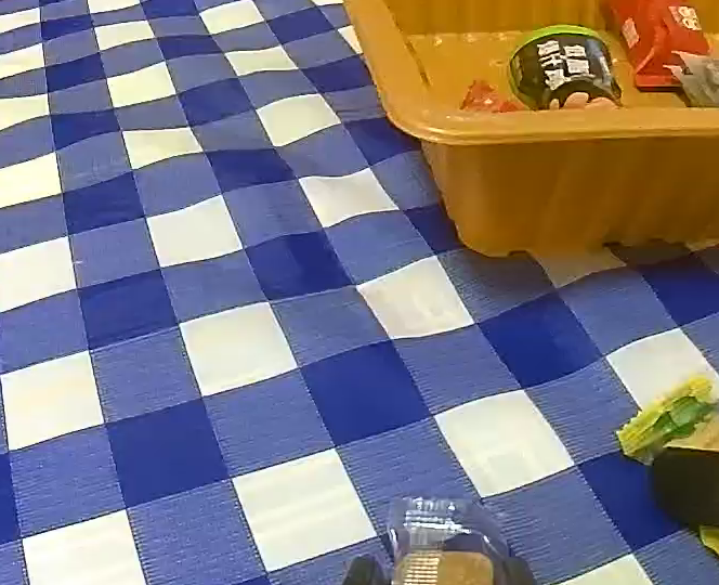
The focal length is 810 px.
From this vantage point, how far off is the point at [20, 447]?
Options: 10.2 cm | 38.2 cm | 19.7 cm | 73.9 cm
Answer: 19.7 cm
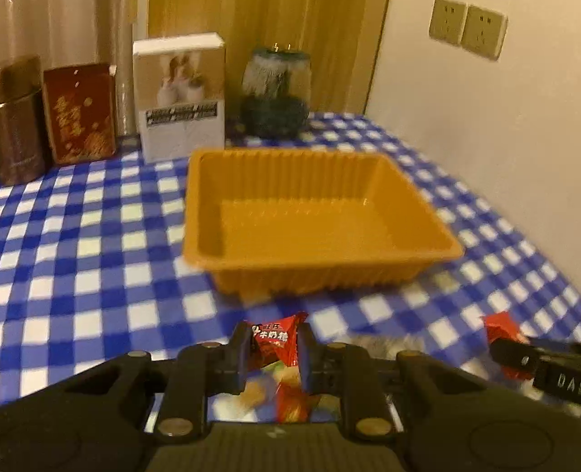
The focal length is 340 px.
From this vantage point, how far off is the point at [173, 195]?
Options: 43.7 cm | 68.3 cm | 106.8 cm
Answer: 43.7 cm
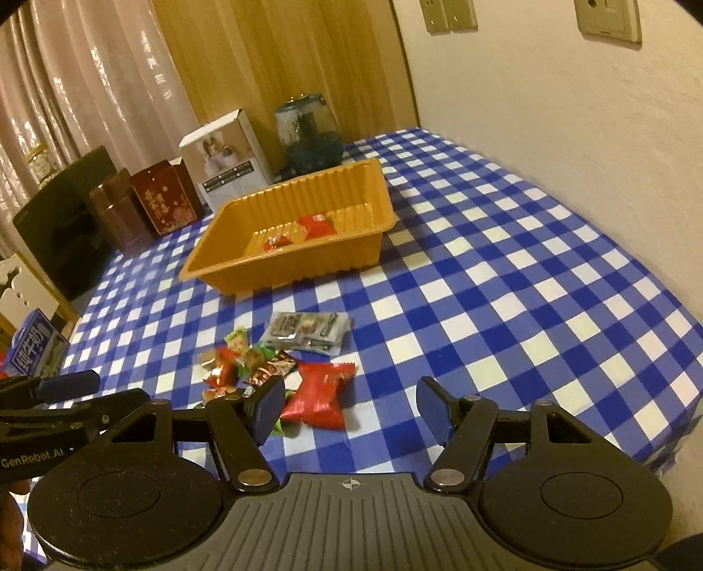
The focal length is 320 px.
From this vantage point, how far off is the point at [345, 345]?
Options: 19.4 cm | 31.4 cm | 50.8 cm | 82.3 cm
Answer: 31.4 cm
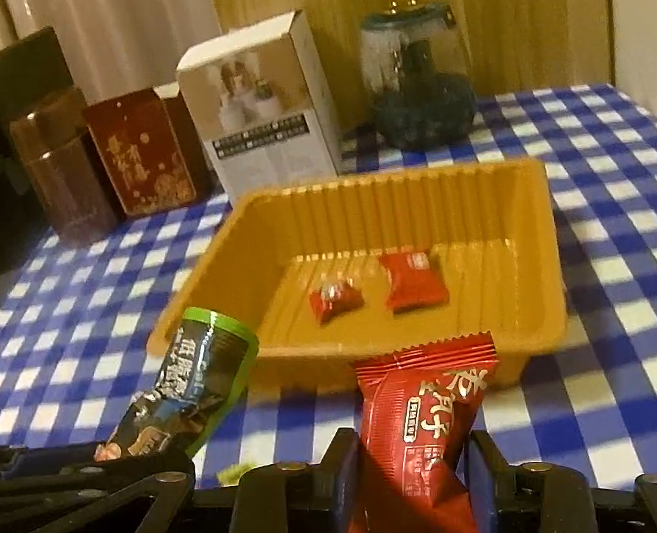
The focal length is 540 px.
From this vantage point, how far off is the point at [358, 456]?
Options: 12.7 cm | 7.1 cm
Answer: 12.7 cm
